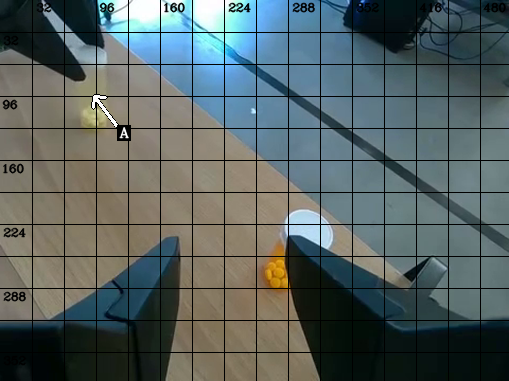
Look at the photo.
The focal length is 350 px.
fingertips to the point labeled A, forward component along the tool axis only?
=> 17.8 centimeters from the fingertips.
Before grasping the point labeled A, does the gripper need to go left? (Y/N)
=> Y.
